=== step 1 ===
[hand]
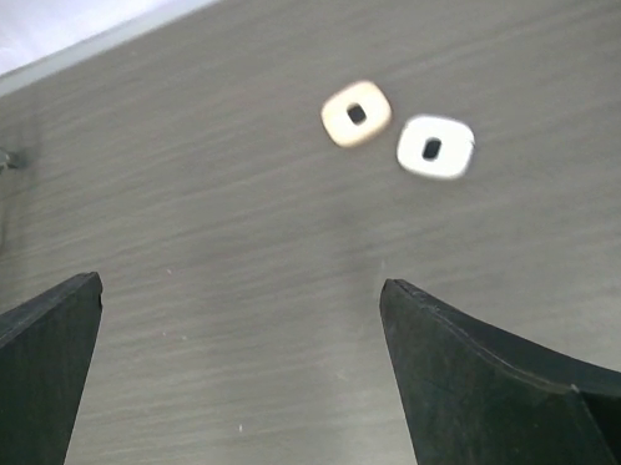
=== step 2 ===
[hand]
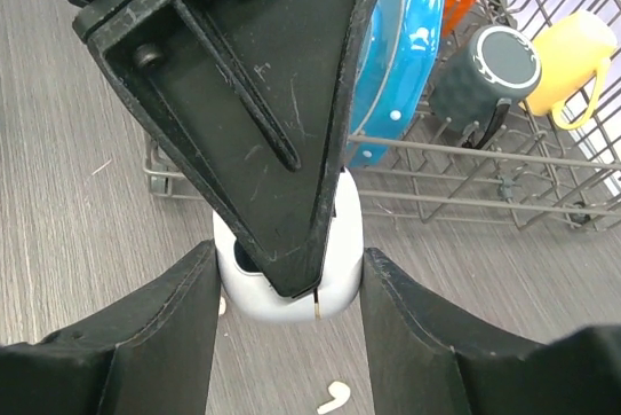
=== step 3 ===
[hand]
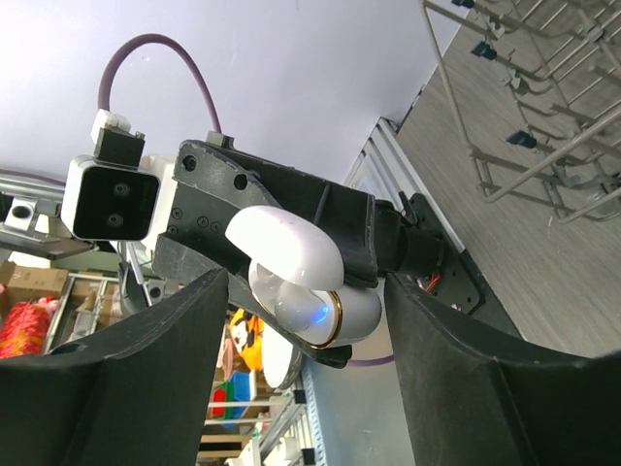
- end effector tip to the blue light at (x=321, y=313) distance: 33 mm
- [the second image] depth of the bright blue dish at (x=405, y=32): 302 mm
